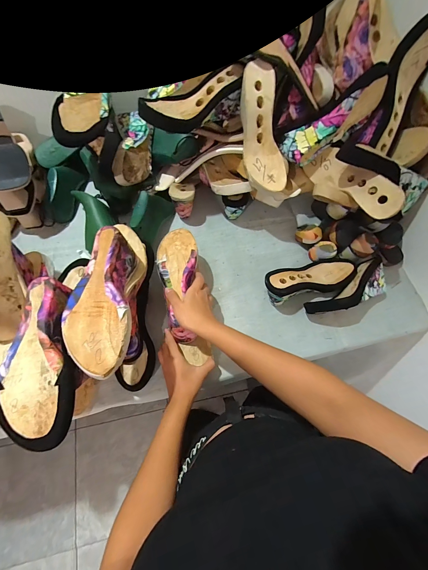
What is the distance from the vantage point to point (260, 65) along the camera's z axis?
482mm

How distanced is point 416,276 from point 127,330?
2.672 ft

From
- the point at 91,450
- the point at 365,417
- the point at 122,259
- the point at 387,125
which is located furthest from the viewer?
the point at 91,450

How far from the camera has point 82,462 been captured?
109.6 centimetres

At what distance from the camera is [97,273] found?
36.3 centimetres

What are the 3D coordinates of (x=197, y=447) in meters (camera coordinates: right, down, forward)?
(-0.024, 0.243, 0.384)

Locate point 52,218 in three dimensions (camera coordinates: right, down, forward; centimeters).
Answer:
(-40.1, -16.5, 63.8)

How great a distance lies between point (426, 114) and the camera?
0.518 metres

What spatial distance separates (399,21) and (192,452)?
0.967 m

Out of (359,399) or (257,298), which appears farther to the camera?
(257,298)

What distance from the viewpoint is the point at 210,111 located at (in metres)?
0.509

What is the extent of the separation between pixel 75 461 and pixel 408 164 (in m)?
1.518

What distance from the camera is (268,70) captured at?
0.482 metres

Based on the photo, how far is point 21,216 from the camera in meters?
0.636

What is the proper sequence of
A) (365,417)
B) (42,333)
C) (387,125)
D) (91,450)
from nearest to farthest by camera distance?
(365,417) < (42,333) < (387,125) < (91,450)

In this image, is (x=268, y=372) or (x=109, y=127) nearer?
(x=268, y=372)

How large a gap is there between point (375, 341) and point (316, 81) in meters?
0.576

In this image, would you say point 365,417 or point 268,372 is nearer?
point 365,417

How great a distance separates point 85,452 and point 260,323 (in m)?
1.062

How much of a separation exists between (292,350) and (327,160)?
0.423m

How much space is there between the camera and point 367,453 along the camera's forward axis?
0.712ft

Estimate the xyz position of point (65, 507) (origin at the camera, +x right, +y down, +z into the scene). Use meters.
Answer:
(-0.602, 0.907, 1.044)

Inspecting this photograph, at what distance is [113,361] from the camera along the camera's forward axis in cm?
31.6
